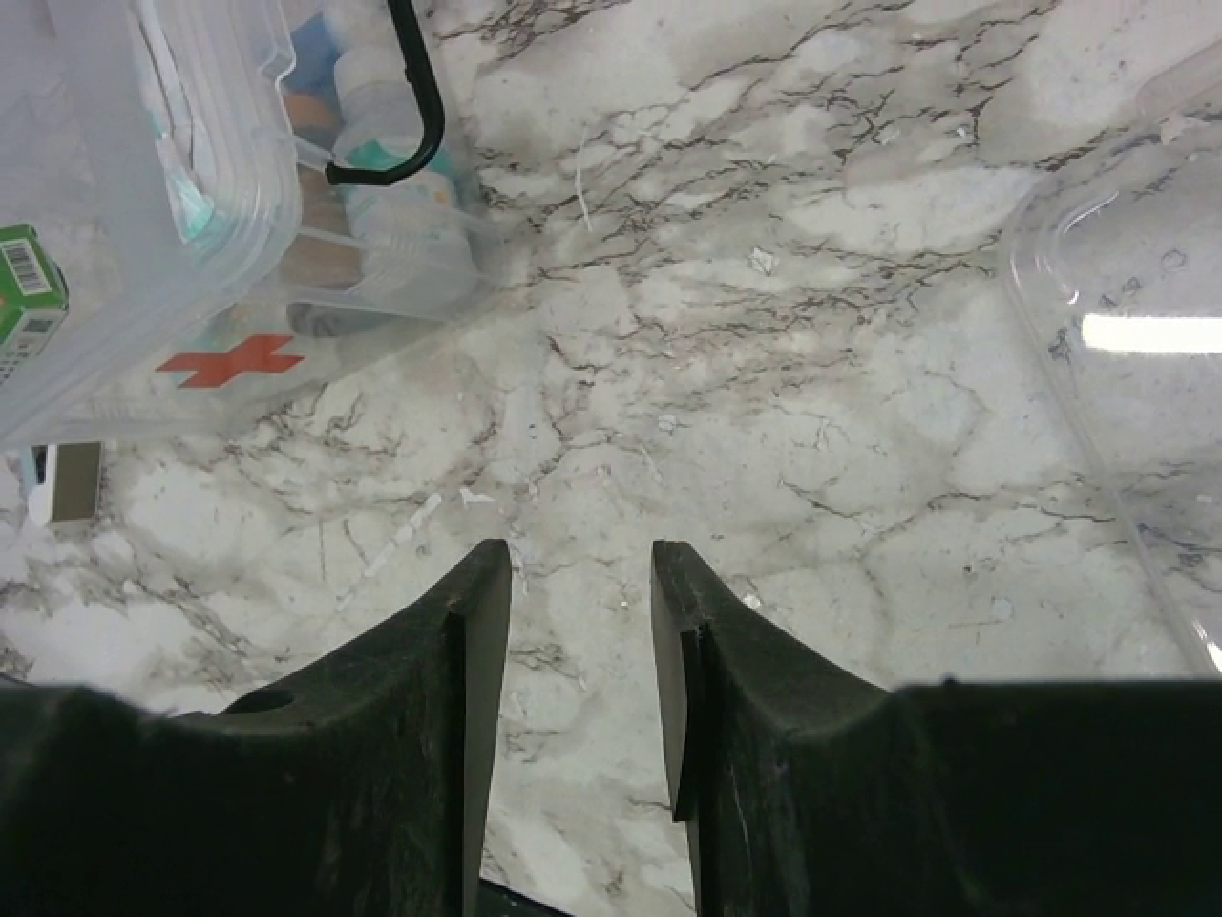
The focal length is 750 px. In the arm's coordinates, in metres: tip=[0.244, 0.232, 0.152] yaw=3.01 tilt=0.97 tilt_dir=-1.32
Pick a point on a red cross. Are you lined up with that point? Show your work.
Red cross: at (256, 354)
Spot straight below the gripper: (773, 508)
Error right in the image ≈ -0.196 m
Error up in the image ≈ 0.062 m
Image right, in the arm's axes = (cos(yaw), sin(yaw)) = (cos(3.01), sin(3.01)) = (-0.991, 0.131)
Image up, in the arm's axes = (-sin(yaw), cos(yaw)) = (-0.131, -0.991)
Move = error right * image right + error up * image up = -0.196 * (-0.991, 0.131) + 0.062 * (-0.131, -0.991) = (0.186, -0.087) m
Target = tip + move = (0.244, 0.232) + (0.186, -0.087) = (0.430, 0.145) m
Length of the move = sqrt(0.186^2 + (-0.087)^2) = 0.205 m
Lined up (within 0.02 m)? 0.205 >= 0.02, so no
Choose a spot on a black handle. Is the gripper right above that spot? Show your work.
Black handle: at (422, 77)
Spot straight below the gripper: (773, 508)
Error right in the image ≈ -0.089 m
Error up in the image ≈ 0.142 m
Image right, in the arm's axes = (cos(yaw), sin(yaw)) = (cos(3.01), sin(3.01)) = (-0.991, 0.131)
Image up, in the arm's axes = (-sin(yaw), cos(yaw)) = (-0.131, -0.991)
Move = error right * image right + error up * image up = -0.089 * (-0.991, 0.131) + 0.142 * (-0.131, -0.991) = (0.070, -0.152) m
Target = tip + move = (0.244, 0.232) + (0.070, -0.152) = (0.314, 0.080) m
Length of the move = sqrt(0.070^2 + (-0.152)^2) = 0.167 m
Lined up (within 0.02 m)? 0.167 >= 0.02, so no
